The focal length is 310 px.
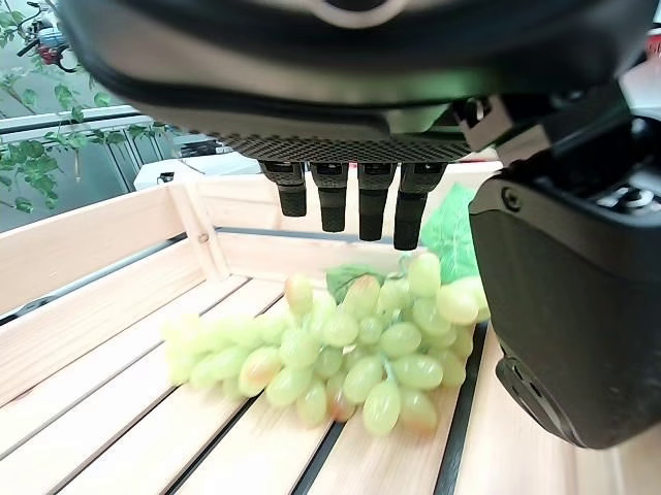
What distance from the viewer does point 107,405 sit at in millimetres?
233

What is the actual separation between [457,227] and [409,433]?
0.14 metres

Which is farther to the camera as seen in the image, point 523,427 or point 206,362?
point 206,362

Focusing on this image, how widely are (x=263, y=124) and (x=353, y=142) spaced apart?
0.02 meters

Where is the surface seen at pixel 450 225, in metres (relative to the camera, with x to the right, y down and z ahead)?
(0.079, -0.025, 0.233)

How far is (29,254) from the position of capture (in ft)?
0.88

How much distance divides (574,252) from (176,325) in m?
0.27

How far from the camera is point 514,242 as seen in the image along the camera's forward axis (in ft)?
0.21

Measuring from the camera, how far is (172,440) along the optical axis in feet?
0.66

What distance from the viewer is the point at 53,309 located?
0.914 ft

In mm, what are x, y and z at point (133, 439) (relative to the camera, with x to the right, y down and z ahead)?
(-140, 121, 205)

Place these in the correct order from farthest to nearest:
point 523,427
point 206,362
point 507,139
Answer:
point 206,362 > point 523,427 > point 507,139

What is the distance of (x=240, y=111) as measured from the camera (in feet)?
0.18

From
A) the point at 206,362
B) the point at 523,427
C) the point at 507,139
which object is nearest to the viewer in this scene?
the point at 507,139

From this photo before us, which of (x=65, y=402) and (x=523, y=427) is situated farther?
(x=65, y=402)

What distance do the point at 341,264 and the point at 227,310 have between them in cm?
12.6

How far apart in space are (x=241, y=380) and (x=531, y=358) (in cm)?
18.4

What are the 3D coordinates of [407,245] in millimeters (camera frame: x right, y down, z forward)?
(34, -7, 169)

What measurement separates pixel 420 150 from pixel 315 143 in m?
0.03

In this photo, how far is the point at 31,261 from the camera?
27.0cm

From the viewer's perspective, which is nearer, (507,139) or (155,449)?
(507,139)

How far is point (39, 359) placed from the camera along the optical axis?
0.27 m

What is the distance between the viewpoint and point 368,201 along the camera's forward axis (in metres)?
0.16
